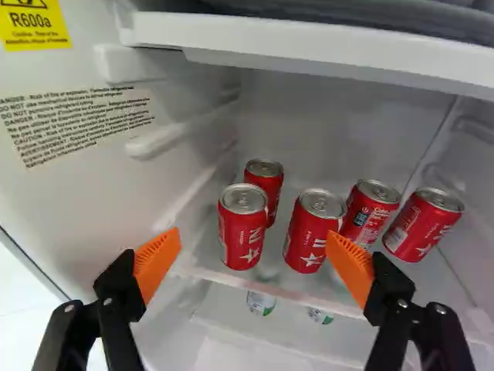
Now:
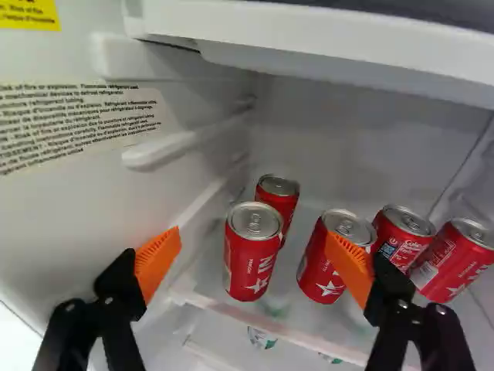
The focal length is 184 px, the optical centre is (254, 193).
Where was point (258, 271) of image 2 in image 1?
[250, 242]
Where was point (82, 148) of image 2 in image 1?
[95, 142]
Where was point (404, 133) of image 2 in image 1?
[379, 114]
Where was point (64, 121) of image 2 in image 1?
[80, 120]
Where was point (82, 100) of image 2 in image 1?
[92, 102]
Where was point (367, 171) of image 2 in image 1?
[348, 152]
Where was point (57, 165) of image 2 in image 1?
[78, 156]
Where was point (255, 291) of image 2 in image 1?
[248, 260]
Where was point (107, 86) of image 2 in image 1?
[110, 88]
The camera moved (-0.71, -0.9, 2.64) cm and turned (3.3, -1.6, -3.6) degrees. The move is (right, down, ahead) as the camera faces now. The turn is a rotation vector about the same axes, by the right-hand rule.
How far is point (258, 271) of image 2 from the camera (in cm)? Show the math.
Same point in image 1: (250, 242)
Lens distortion: small
Without the rotation = (250, 242) rotated by (-3.3, 1.6, 3.6) degrees = (252, 253)
Parallax in y = 253 - 271 = -18 px
Pixels from centre = 253 - 193 = 60 px
Depth = (focal length × move down - pixels from centre × move ahead) / parallax = (184 × (-0.9) - 60 × 2.64) / (-18) = (-165.6 - 158.4) / (-18) = -324 / (-18) = 18.0 cm
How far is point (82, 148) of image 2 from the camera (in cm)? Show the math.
Same point in image 1: (95, 142)
Lens distortion: small
Without the rotation = (95, 142) rotated by (-3.3, 1.6, 3.6) degrees = (109, 145)
Parallax in x = 109 - 82 = 27 px
Pixels from centre = 109 - 254 = -145 px
Depth = (focal length × move right - pixels from centre × move ahead) / parallax = (184 × (-0.71) - (-145) × 2.64) / 27 = (-130.64 - (-382.8)) / 27 = 252.16 / 27 = 9.3 cm
